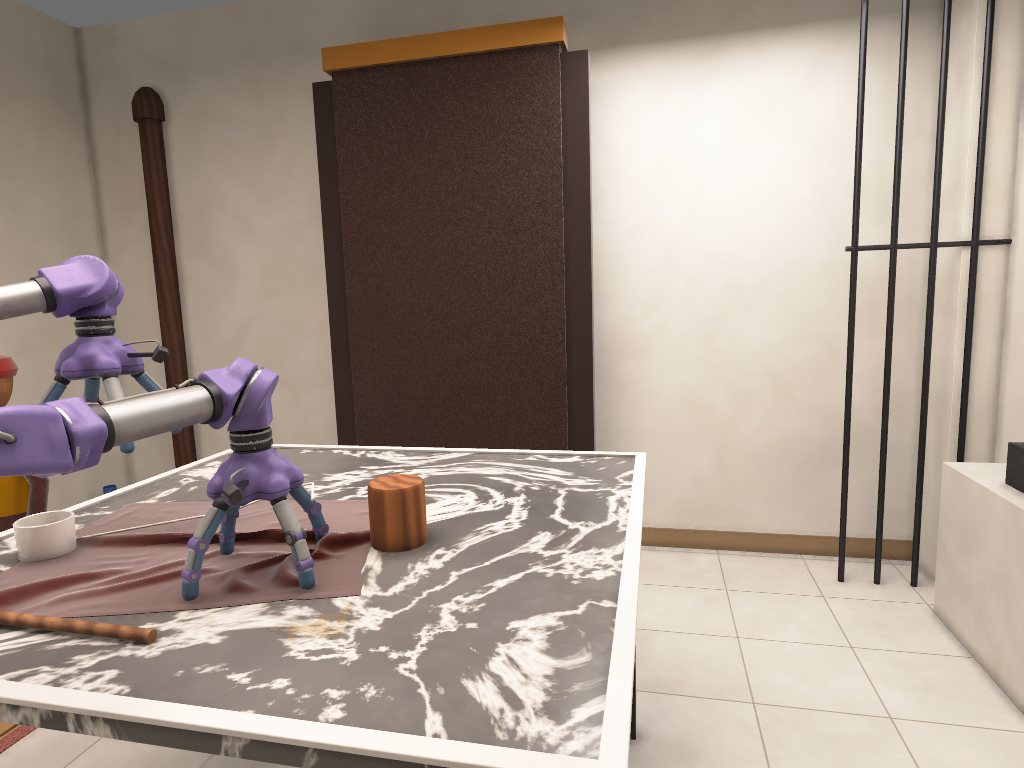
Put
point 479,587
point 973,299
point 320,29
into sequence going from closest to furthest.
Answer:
point 479,587
point 973,299
point 320,29

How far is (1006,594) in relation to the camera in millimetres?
1765

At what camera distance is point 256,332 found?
3.194m

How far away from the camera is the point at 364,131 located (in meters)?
2.629

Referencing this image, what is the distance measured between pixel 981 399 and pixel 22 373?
4.057 metres

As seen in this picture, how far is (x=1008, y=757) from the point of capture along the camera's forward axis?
5.026ft

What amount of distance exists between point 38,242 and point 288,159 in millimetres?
1254

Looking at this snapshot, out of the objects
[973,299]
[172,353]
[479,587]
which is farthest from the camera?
[172,353]

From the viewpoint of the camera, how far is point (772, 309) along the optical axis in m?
2.630

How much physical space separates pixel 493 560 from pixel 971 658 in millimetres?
1843

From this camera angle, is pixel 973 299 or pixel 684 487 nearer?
pixel 973 299

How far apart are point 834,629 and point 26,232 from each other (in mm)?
3810

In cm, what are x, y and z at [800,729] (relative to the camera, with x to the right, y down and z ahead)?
(76.6, 91.7, 165.3)

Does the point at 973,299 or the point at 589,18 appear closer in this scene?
the point at 973,299

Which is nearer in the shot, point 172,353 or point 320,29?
point 320,29

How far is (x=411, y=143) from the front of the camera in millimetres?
2591

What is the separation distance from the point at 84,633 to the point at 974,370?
2.705m

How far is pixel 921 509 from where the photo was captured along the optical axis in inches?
93.35

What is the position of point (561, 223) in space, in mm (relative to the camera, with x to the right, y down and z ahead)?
(199, -645, 2500)

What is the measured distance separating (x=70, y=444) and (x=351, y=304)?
2.128 meters

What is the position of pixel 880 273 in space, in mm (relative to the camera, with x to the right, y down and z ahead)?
(1492, -447, 2521)

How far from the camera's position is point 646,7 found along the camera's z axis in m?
2.576

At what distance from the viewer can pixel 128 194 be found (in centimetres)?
324.8
